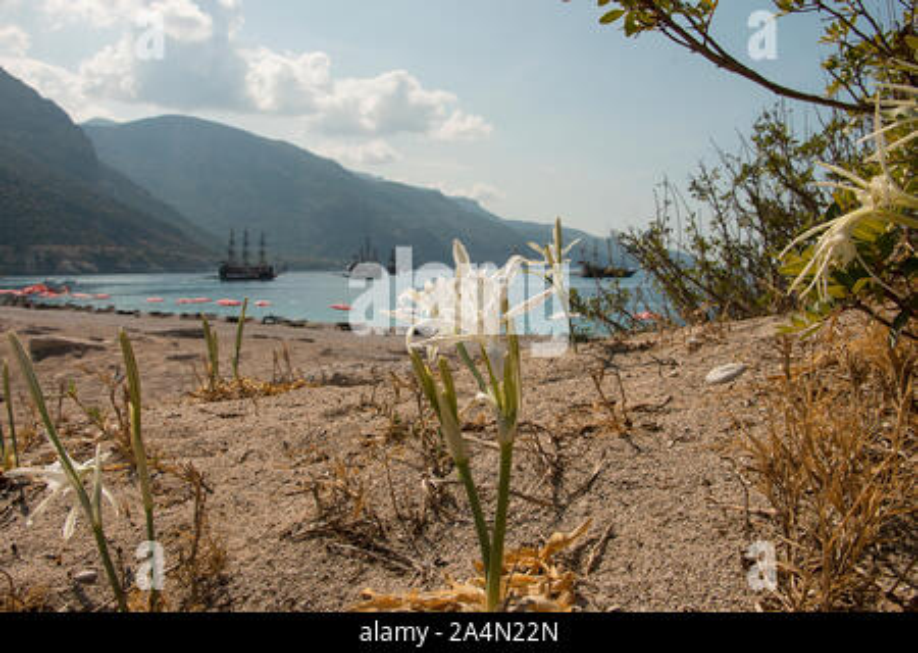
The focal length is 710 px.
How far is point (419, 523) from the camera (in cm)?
109.7
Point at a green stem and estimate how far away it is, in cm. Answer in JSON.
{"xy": [139, 445], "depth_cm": 83.1}
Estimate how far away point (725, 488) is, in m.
1.06
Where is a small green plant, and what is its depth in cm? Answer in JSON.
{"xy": [494, 372], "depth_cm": 71.2}
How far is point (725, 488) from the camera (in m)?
1.06
